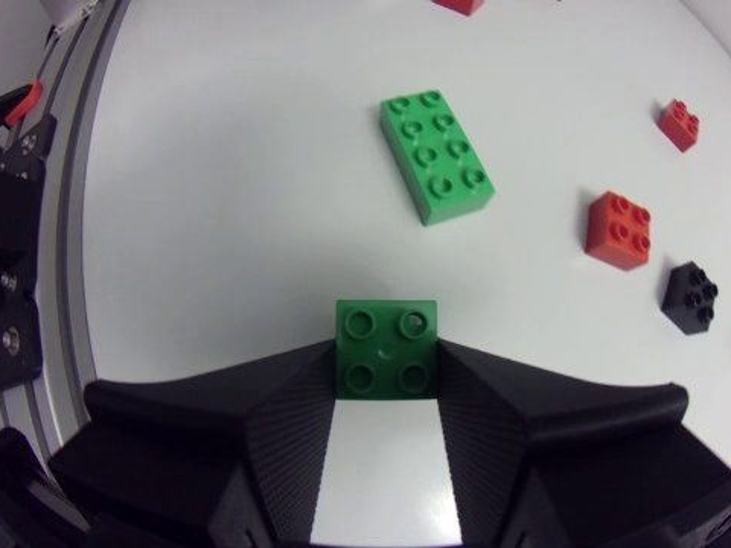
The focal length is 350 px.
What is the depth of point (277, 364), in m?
0.073
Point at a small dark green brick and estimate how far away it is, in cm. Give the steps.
Pixel: (386, 344)
Endpoints: (386, 300), (386, 399)
Apparent size = 399 − 300 = 99 px
Physical size ≈ 3.2 cm
Depth = focal length × physical size / apparent size = 350 × 3.2 / 99 = 11.3 cm
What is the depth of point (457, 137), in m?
0.152
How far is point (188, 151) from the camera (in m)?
0.163
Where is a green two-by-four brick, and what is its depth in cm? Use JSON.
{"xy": [437, 156], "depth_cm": 14.3}
